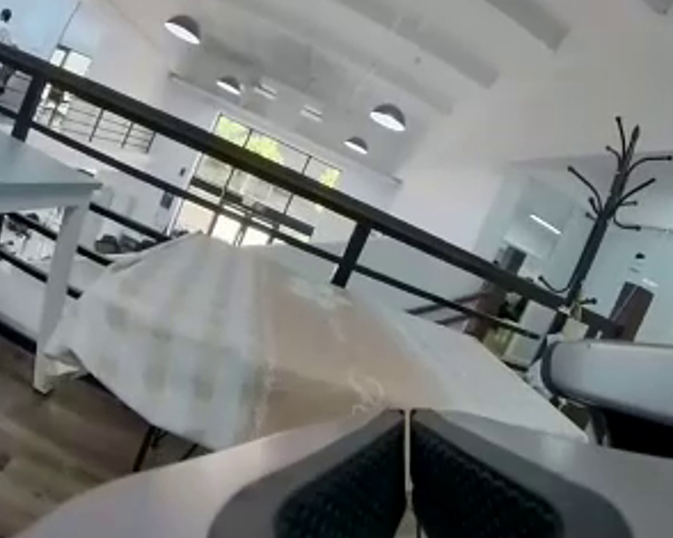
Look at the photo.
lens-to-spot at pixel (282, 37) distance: 17 feet
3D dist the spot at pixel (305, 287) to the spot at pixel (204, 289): 1 foot
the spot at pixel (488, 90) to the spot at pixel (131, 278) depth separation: 12 feet
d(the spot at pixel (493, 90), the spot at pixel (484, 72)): 1 foot
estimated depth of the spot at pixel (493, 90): 14 feet
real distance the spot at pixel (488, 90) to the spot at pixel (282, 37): 12 feet
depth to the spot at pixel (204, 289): 2 feet
